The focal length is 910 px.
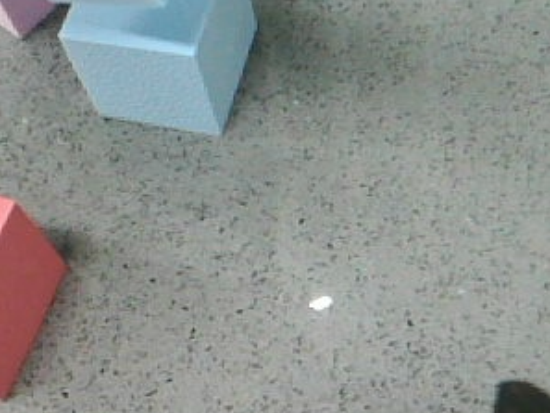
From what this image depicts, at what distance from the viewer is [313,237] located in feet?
1.223

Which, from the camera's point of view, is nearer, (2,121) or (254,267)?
(254,267)

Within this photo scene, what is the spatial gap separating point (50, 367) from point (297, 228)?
0.114m

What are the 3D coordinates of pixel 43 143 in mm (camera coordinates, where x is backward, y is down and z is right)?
(-412, -29, -106)

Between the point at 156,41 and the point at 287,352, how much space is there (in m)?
0.130

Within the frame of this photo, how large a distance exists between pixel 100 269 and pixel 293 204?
85 mm

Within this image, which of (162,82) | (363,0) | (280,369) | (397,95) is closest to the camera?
(280,369)

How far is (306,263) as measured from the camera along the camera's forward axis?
36.8 cm

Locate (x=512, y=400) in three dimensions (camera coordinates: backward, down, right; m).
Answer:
(-0.112, 0.023, 0.028)

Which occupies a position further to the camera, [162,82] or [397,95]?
[397,95]

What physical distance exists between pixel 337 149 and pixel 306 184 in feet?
0.069

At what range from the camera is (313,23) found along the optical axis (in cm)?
42.5

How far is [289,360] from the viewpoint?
350mm

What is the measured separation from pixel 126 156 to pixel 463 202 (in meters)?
0.146

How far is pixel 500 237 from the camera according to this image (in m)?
0.363

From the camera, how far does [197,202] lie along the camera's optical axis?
1.270 feet

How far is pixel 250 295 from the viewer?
14.34 inches

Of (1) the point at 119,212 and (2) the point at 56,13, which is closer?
(1) the point at 119,212

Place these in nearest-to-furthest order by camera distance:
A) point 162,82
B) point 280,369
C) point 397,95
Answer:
1. point 280,369
2. point 162,82
3. point 397,95

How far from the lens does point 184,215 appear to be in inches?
15.16

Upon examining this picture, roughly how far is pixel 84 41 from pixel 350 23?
0.128 meters

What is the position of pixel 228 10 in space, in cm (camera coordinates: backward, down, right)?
(-37.9, -8.2, -1.9)

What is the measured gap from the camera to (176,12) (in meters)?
0.355
